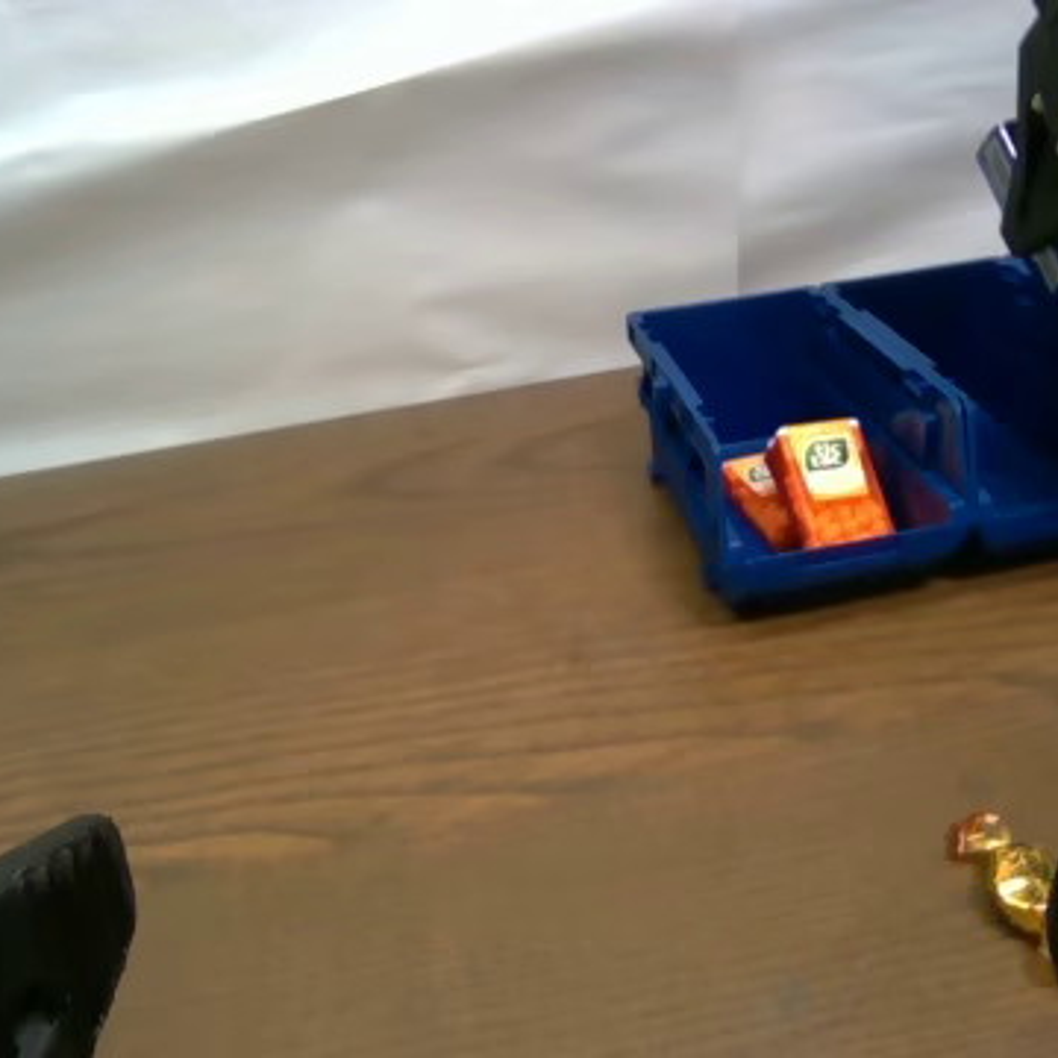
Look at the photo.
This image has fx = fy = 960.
Prompt: Tell me how long the orange box at 815,454 is, end to end. I need it in inches. Format: JSON
Response: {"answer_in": 2.1}

Prompt: Could you work out the distance between the gold candy at 1018,868 and the orange box at 815,454, in inches? Format: JSON
Response: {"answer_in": 7.2}

Prompt: I'm trying to figure out if the orange box at 815,454 or the gold candy at 1018,868 is closer to the camera. Which? Format: JSON
Response: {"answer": "gold candy"}

Prompt: Would the orange box at 815,454 make it through a 4 inches-wide passage? Format: JSON
Response: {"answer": true}

